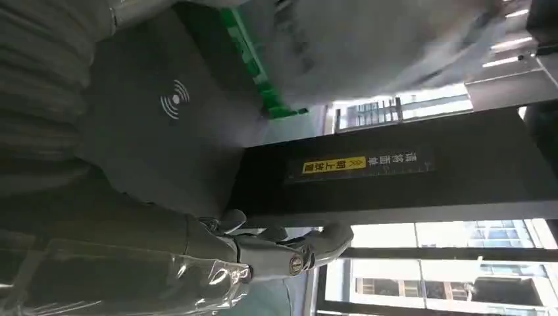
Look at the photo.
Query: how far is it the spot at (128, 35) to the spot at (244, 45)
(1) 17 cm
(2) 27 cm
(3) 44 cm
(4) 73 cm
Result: 2
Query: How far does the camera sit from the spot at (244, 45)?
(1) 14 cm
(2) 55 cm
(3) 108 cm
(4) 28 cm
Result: 2
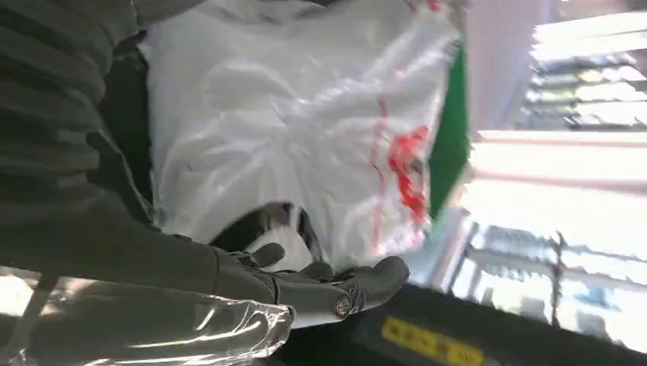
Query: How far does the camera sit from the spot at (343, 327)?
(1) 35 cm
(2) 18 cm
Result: 1
